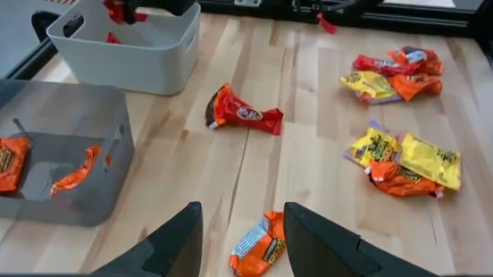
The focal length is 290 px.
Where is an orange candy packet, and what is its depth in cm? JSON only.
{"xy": [259, 247], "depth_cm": 27.4}
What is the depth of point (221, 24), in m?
0.554
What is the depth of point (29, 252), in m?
0.287
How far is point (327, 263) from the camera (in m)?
0.072
